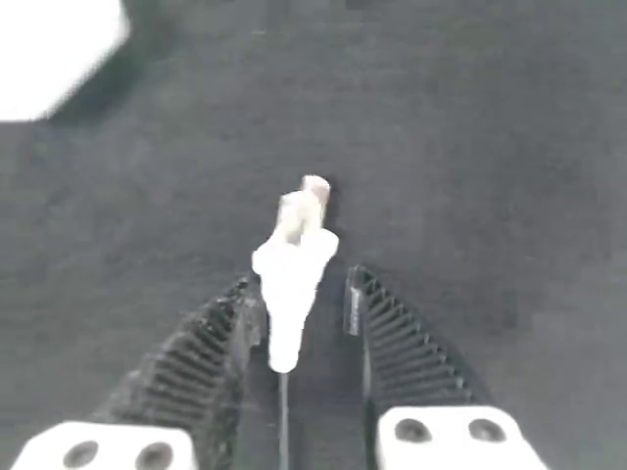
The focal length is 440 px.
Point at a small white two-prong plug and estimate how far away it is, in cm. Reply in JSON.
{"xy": [292, 257], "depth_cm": 10.9}
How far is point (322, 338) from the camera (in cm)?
12.6
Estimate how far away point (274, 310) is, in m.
0.113
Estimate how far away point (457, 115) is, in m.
0.116
